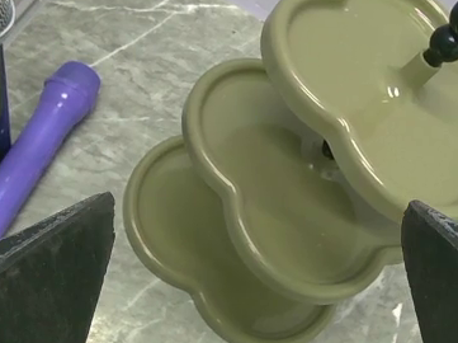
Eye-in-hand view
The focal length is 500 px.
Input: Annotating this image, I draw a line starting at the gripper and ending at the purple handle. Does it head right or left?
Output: Left.
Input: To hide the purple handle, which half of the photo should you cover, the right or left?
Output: Left.
